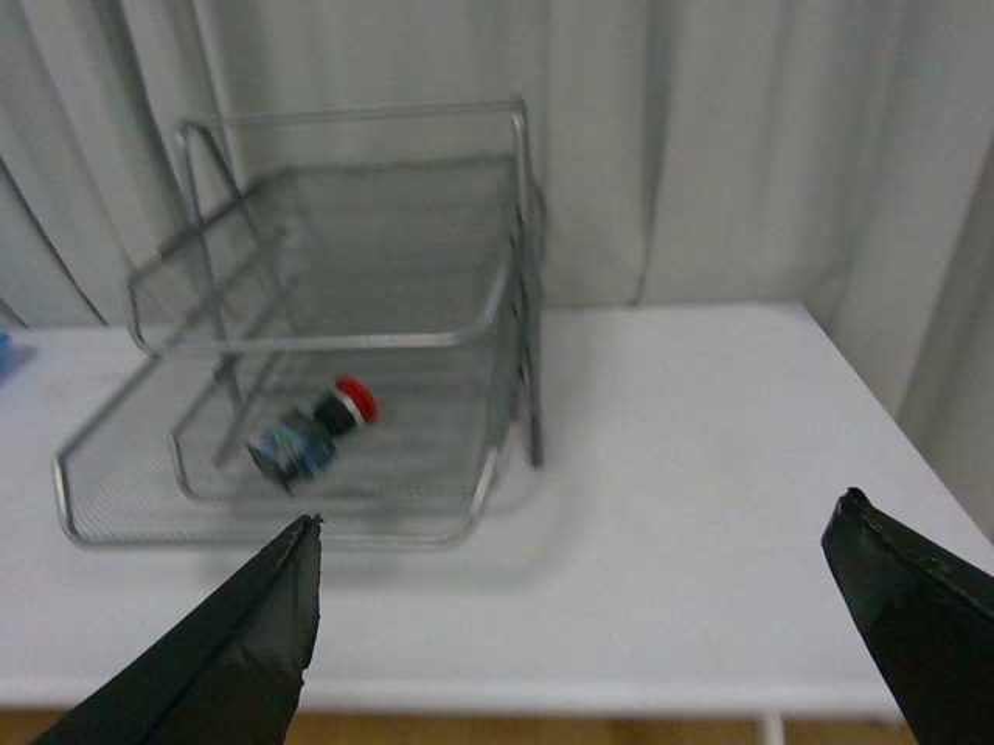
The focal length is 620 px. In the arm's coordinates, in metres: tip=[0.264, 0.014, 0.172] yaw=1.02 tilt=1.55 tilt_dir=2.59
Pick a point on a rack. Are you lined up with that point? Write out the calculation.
Rack: pixel (93, 474)
Where the gripper would land if it went straight down: below the picture
Error right in the picture ≈ -0.260 m
Error up in the picture ≈ 0.209 m
Picture right, in the arm's axes = (cos(yaw), sin(yaw)) = (cos(1.02), sin(1.02)) = (0.523, 0.852)
Picture up, in the arm's axes = (-sin(yaw), cos(yaw)) = (-0.852, 0.523)
Move = error right · picture right + error up · picture up = -0.260 · (0.523, 0.852) + 0.209 · (-0.852, 0.523) = (-0.314, -0.112) m
Goal = tip + move = (0.264, 0.014) + (-0.314, -0.112) = (-0.050, -0.098) m
Distance to move = √((-0.314)² + (-0.112)²) = 0.333 m
Lined up (within 0.02 m)? 0.333 ≥ 0.02, so no
